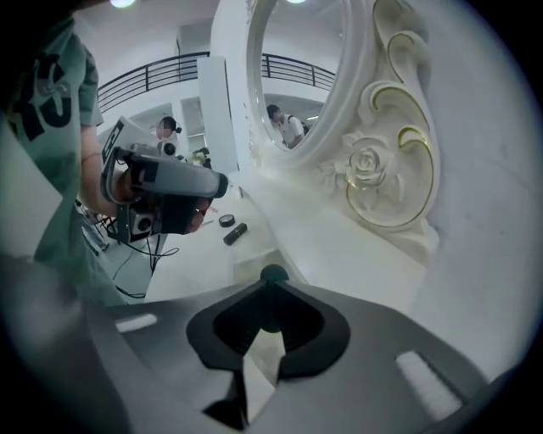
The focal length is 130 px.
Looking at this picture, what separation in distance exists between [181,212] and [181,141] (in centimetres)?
326.3

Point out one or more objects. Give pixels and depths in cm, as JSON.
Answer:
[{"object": "compact", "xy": [226, 221], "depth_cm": 37.1}]

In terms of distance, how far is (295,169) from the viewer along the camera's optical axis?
0.287 m

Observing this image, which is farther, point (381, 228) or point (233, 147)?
point (233, 147)

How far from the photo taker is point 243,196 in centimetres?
54.4

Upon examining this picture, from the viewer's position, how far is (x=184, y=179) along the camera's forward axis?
8.4cm

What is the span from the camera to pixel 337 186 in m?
0.202

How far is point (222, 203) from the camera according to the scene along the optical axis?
521mm

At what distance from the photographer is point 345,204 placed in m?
0.197

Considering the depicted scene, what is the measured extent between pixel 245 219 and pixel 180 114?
328.0 centimetres

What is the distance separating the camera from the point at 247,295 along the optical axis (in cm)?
8.0

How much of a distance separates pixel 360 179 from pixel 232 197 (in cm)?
52.9

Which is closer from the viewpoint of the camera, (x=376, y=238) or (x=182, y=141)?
(x=376, y=238)

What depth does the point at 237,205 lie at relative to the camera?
0.498m

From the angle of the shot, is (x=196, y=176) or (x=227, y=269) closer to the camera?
(x=196, y=176)

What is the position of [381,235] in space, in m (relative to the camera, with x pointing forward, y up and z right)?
(0.149, -0.025, 0.157)

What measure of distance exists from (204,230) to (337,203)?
359mm

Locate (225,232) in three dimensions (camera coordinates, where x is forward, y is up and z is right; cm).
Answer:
(35.0, -4.3, -13.0)
